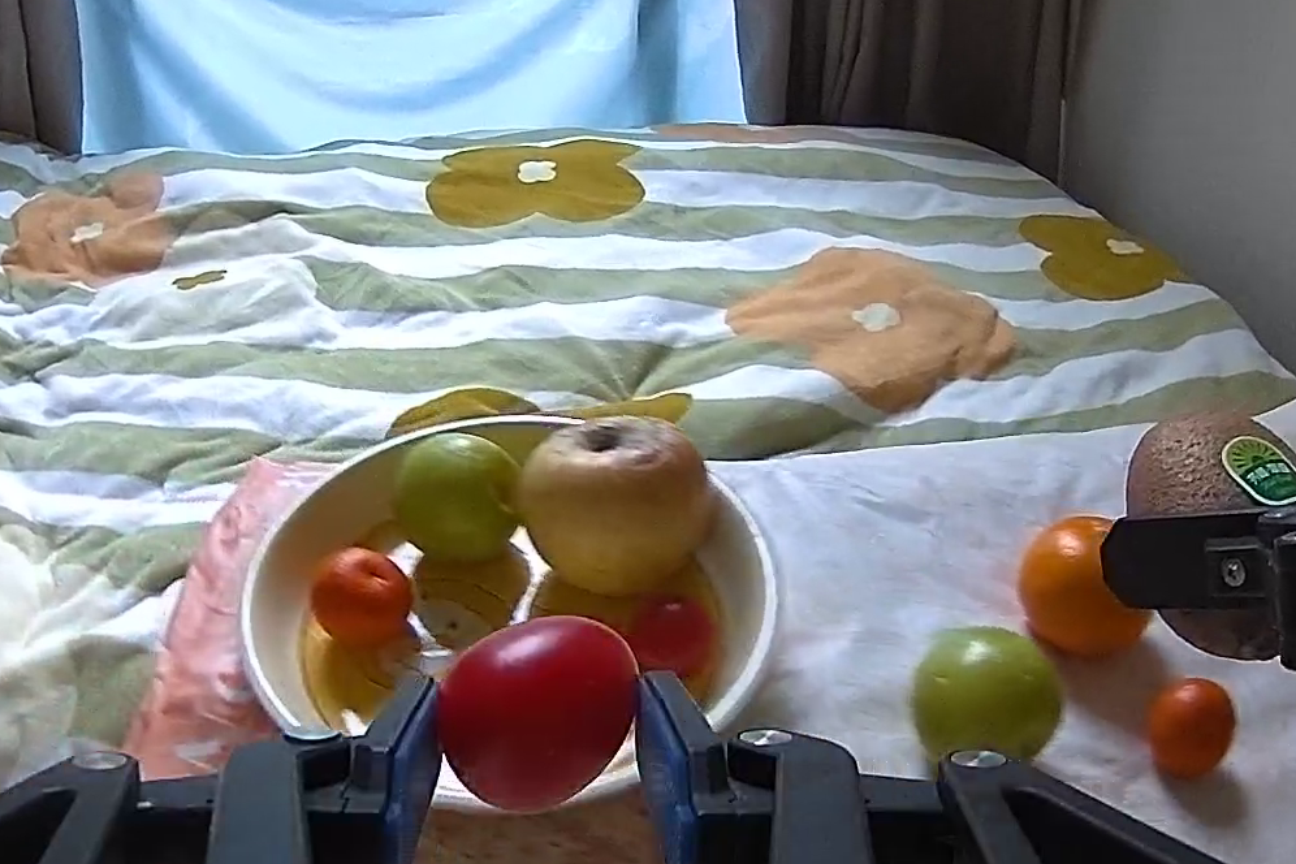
### What would you say the width of the green apple at pixel 456,482 is? Tell me briefly.
Roughly 1.8 inches.

### How far away does the green apple at pixel 456,482 sit from the point where this was shot? Tell me briefly.
About 14.7 inches.

### Need depth of the red tomato at pixel 535,711 from the camera. Answer in a sentence.
It's roughly 5.2 inches from the lens.

